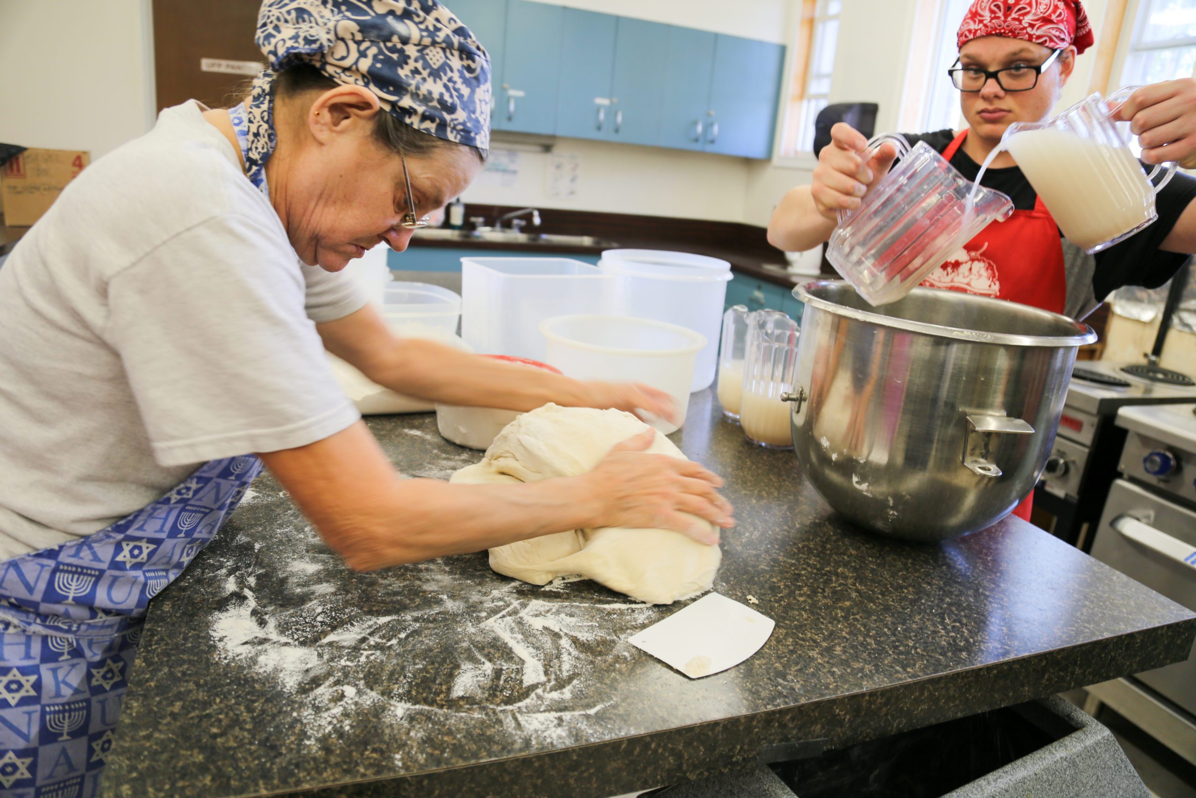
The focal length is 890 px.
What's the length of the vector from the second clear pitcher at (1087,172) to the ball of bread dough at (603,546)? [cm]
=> 75.6 cm
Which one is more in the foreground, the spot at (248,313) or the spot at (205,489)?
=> The spot at (248,313)
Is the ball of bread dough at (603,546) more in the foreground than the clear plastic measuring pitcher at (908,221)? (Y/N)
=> Y
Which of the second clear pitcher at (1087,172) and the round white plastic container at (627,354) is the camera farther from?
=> The round white plastic container
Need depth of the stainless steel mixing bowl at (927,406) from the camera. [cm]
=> 99.0 cm
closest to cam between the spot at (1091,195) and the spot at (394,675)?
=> The spot at (394,675)
